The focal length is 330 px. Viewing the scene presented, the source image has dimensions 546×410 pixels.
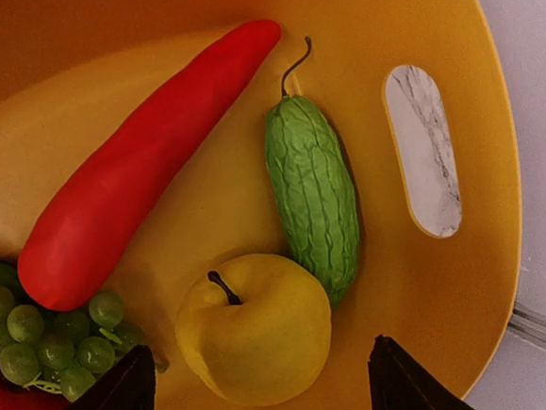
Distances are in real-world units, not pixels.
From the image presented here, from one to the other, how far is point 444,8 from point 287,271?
0.421 feet

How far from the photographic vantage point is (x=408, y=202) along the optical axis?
0.155 m

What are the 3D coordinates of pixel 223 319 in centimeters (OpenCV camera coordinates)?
(-2.1, 4.9, 13.1)

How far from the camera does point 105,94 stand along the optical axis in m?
0.145

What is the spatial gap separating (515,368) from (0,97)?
0.562 m

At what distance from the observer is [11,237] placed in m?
0.135

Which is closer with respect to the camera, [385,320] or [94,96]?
[94,96]

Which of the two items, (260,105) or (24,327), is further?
(260,105)

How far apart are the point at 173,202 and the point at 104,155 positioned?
5.3 centimetres

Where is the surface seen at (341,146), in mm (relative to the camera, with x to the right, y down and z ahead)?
(39, -33, 179)

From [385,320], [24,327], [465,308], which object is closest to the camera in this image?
[24,327]

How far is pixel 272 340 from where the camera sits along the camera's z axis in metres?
0.127

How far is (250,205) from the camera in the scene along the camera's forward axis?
0.603 ft

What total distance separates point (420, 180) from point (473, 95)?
0.052 m

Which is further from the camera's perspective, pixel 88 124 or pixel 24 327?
pixel 88 124

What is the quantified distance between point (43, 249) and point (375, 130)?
0.164 meters

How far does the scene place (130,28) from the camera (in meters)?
0.123

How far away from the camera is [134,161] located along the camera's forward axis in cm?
12.2

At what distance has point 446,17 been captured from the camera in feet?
0.303

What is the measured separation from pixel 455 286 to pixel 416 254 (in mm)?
28

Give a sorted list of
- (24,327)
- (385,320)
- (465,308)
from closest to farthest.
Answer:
(24,327) < (465,308) < (385,320)

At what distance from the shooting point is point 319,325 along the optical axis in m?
0.139

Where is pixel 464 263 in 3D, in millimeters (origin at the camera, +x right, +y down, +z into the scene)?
(89, 27, 132)
